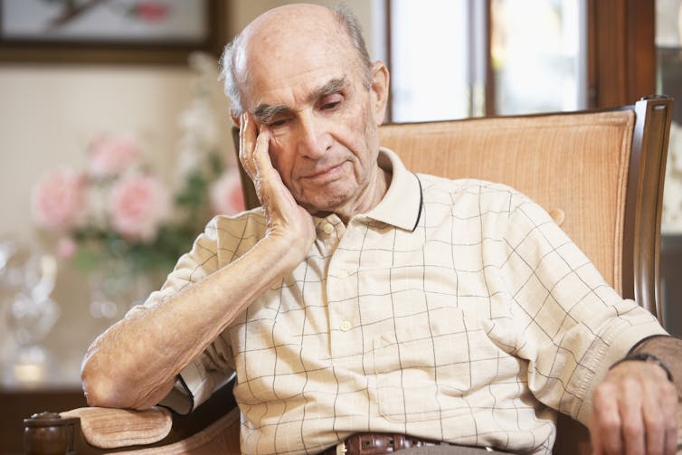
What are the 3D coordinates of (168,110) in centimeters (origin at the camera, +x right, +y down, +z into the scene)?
(-78, -53, 402)

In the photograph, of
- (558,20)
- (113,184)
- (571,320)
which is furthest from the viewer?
(113,184)

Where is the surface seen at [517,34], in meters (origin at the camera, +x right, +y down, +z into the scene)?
(0.58, -0.64, 2.95)

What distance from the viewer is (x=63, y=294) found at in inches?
155

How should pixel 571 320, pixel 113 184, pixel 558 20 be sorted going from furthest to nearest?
pixel 113 184, pixel 558 20, pixel 571 320

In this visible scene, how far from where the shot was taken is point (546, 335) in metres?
1.46

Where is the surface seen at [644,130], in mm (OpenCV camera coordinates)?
(550, -175, 1617)

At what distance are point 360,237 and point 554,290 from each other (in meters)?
0.35

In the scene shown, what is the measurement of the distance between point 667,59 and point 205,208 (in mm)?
1978

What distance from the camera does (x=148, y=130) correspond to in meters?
4.02

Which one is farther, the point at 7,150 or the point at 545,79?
the point at 7,150

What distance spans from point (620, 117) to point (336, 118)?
56 centimetres

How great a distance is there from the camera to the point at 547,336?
57.4 inches

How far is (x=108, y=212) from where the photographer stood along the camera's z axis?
3.56m

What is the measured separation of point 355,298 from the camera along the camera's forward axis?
1511 mm

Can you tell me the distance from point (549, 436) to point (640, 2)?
122cm

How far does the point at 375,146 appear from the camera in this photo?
162cm

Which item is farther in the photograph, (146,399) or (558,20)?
(558,20)

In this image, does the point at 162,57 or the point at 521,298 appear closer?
the point at 521,298

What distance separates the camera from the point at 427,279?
1521 mm

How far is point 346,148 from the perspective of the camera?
1.55m

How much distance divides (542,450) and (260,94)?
0.77 meters

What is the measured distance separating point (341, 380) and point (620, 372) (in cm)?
49
